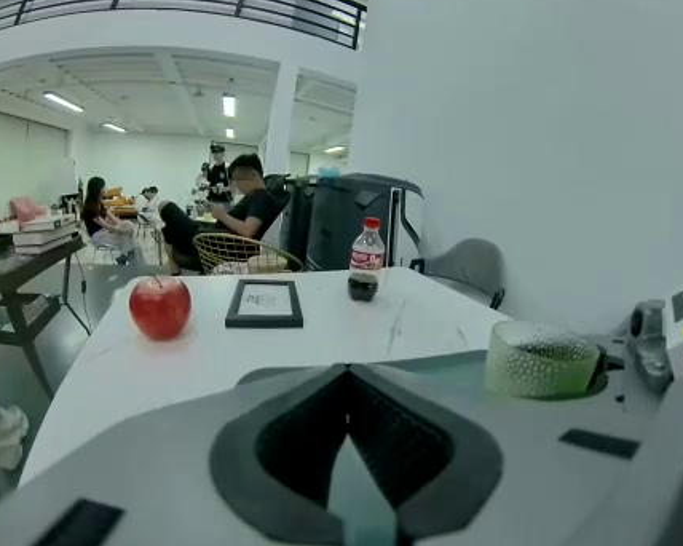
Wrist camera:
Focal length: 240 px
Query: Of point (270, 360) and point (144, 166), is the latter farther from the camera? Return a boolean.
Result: True
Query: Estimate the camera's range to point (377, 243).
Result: Around 43.4 centimetres.
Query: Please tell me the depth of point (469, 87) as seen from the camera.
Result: Around 116.9 centimetres.
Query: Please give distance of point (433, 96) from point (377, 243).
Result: Around 170.9 centimetres.
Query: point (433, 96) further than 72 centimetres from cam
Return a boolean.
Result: True
